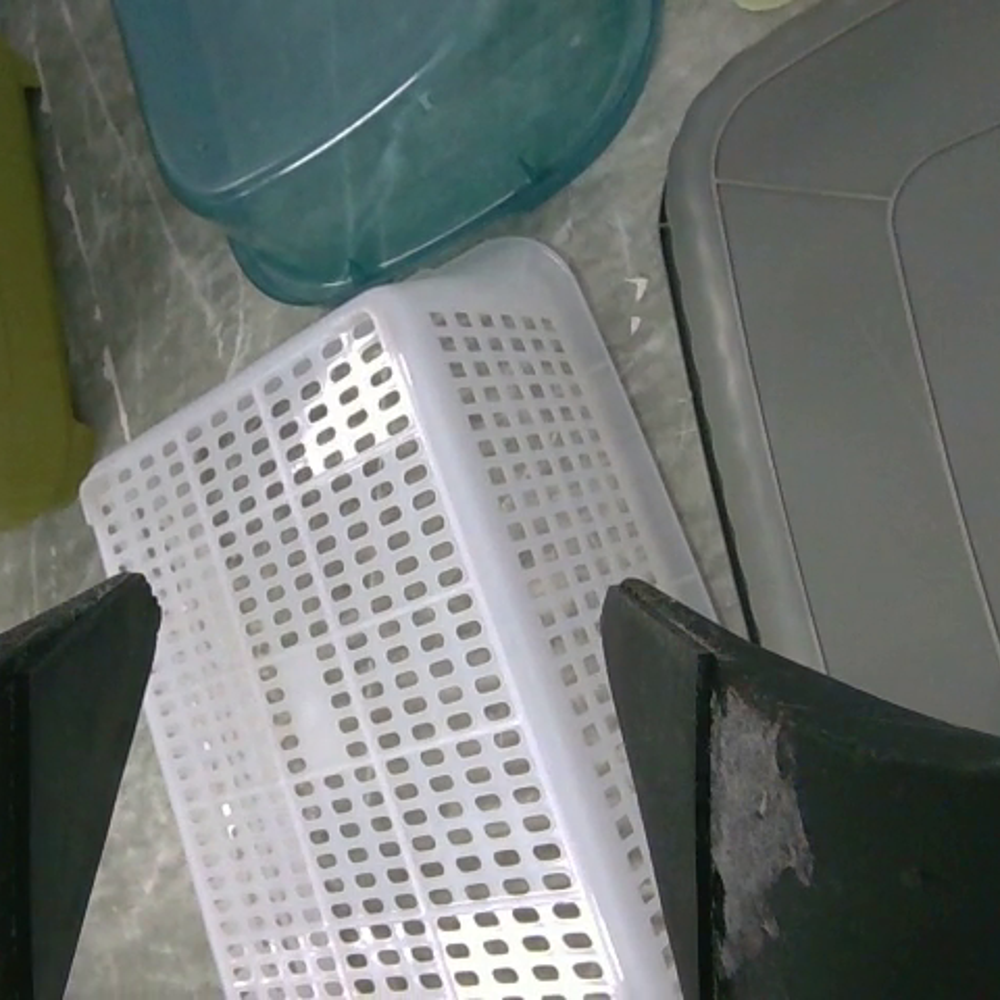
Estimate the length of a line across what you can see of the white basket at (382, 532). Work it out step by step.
Actual size ≈ 24.4 cm
Edge pixels: (157, 742), (701, 583)
Size in pixels = √((701 - 157)² + (742 - 583)²) = 567 px
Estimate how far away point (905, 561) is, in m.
0.245
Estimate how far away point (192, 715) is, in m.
0.351
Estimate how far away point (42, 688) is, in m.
0.101
